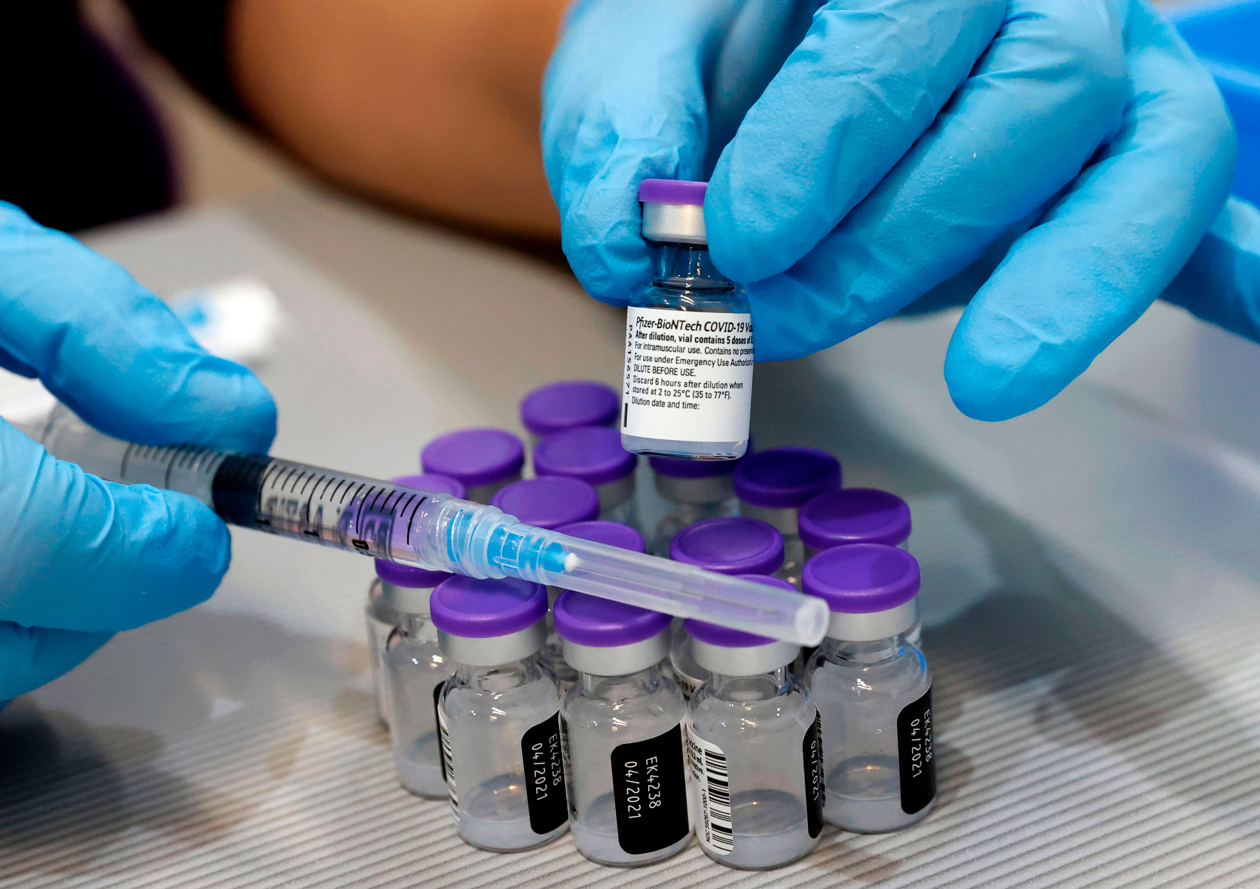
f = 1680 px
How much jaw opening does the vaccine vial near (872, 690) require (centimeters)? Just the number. 1.5
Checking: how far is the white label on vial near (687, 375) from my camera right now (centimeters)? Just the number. 21.1
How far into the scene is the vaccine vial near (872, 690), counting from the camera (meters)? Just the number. 0.220
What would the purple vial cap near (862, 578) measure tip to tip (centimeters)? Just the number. 1.5
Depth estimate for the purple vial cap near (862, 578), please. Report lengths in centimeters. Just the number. 21.4
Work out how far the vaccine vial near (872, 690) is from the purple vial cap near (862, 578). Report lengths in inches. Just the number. 0.6
